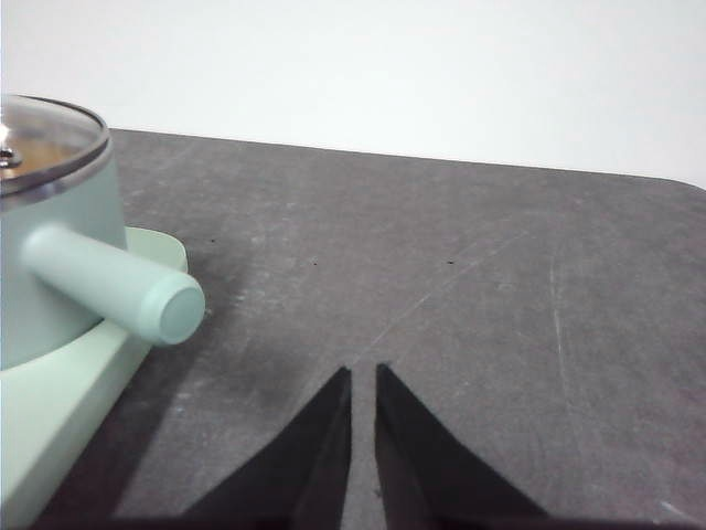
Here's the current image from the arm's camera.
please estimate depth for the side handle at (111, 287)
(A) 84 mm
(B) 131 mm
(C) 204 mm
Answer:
C
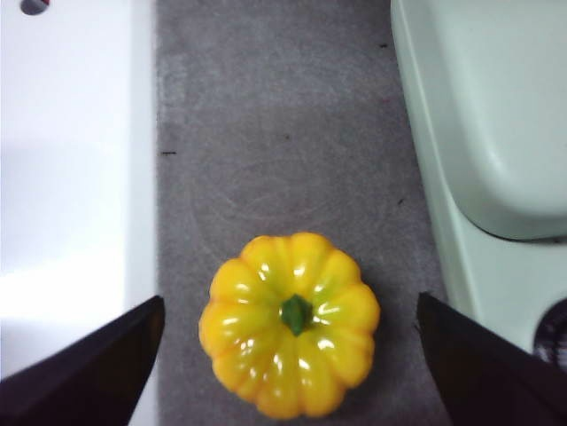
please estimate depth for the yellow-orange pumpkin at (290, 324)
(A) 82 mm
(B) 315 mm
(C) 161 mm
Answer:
C
